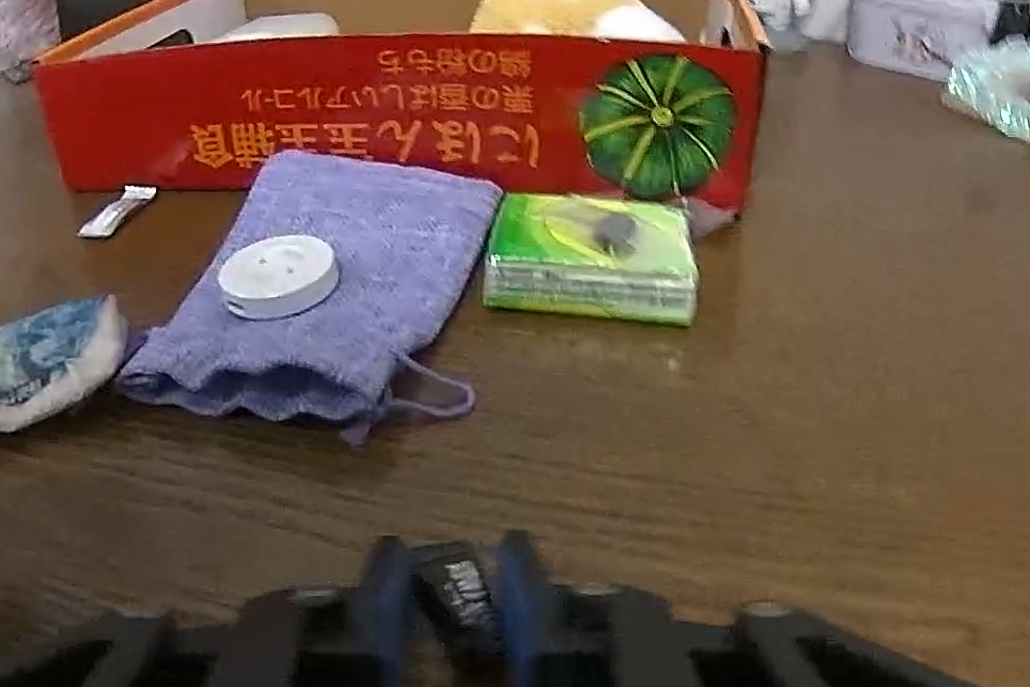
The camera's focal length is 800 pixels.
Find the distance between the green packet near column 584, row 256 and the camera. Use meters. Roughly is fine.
0.24 meters from the camera.

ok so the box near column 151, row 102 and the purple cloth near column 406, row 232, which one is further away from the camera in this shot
The box sits farther back.

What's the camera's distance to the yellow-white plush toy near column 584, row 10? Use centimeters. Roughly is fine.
Around 39 centimeters.

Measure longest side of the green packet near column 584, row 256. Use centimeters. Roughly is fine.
It measures roughly 6 centimeters.

